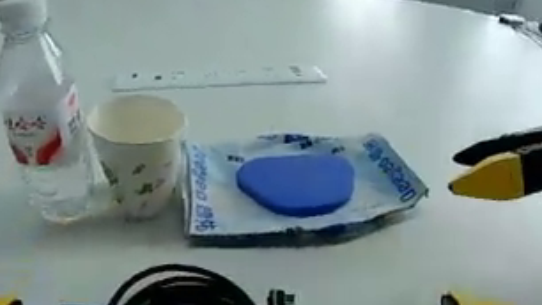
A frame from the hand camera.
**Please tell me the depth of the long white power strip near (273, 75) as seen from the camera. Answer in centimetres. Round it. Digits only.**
52

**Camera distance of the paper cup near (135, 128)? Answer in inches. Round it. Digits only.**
11

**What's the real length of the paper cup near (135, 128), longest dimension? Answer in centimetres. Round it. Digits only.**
9

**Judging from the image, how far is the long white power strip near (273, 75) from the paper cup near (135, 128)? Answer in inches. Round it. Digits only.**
11

